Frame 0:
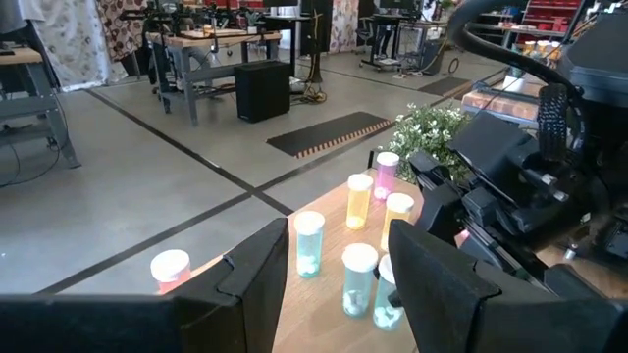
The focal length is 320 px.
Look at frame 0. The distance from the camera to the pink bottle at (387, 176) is 0.4 m.
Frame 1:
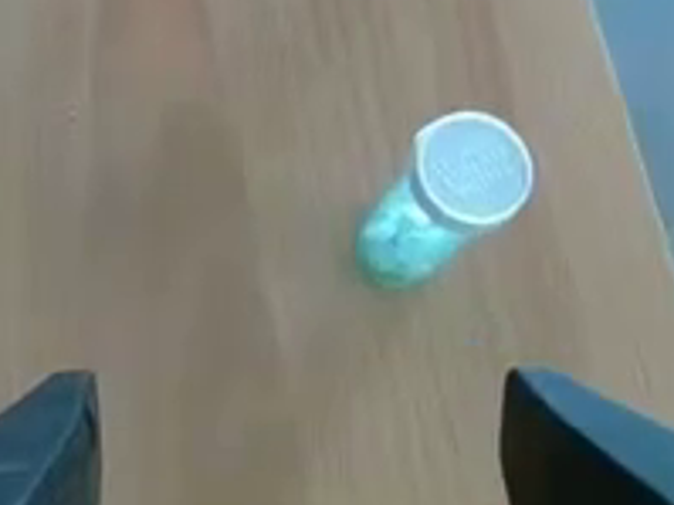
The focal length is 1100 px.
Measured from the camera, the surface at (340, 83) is 0.3 m away.
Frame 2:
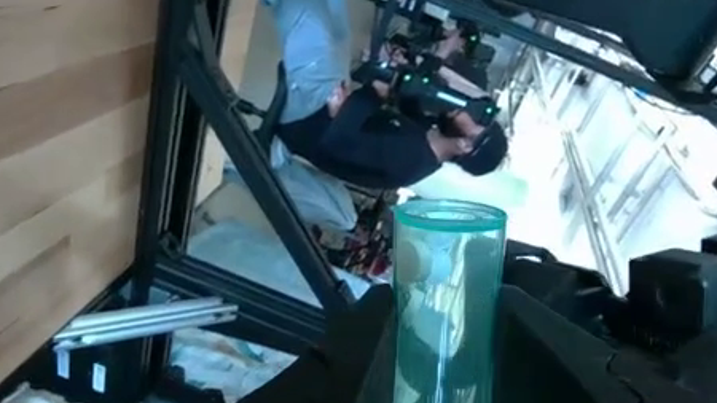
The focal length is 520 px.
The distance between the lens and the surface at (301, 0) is 1.7 m.
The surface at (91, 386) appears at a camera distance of 0.6 m.
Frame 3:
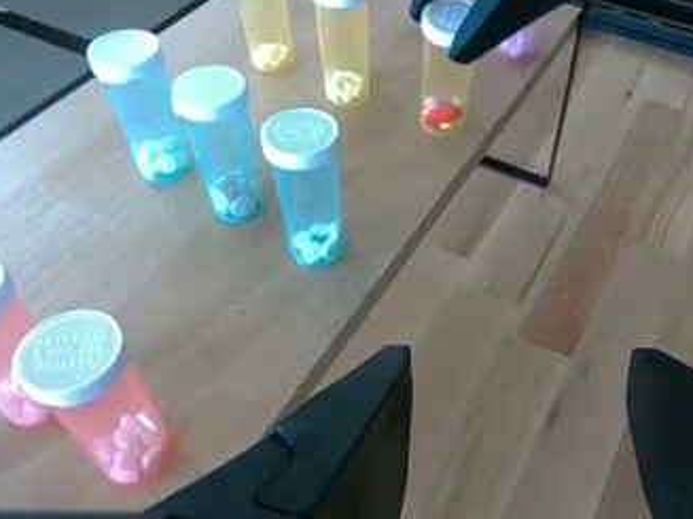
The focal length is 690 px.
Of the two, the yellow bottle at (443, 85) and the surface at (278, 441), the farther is the yellow bottle at (443, 85).
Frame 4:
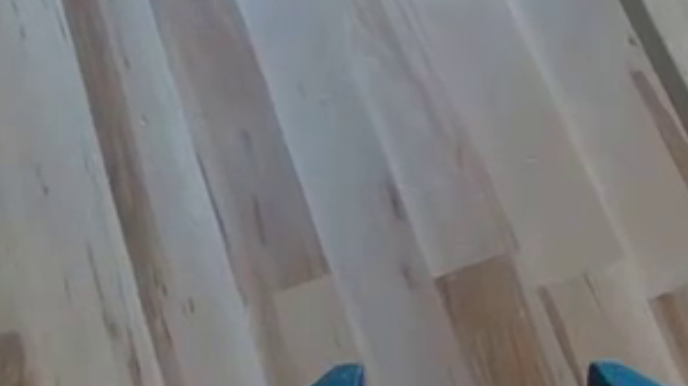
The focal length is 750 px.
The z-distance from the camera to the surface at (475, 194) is 0.4 m.
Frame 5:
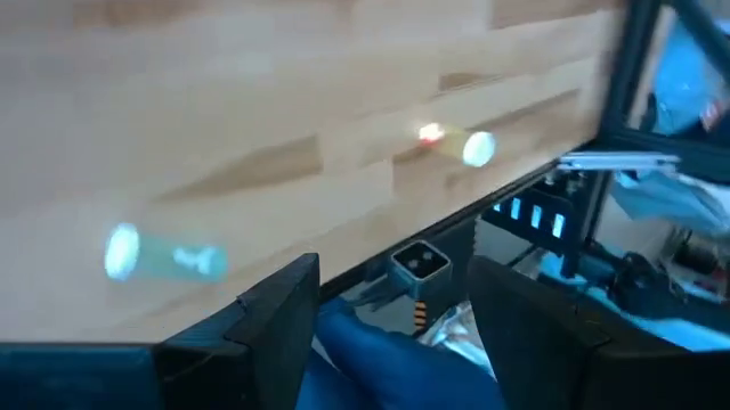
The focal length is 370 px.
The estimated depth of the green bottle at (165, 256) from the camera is 0.2 m.
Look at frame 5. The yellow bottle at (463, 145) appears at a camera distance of 0.3 m.
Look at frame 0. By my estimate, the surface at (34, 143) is 2.7 m from the camera.
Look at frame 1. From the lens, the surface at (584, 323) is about 0.3 m away.
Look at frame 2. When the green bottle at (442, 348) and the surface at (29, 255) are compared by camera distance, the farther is the surface at (29, 255).
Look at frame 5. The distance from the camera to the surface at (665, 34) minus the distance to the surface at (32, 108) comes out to 0.4 m.
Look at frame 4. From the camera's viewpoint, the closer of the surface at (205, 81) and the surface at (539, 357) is the surface at (539, 357).
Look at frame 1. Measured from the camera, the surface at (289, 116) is 0.3 m away.
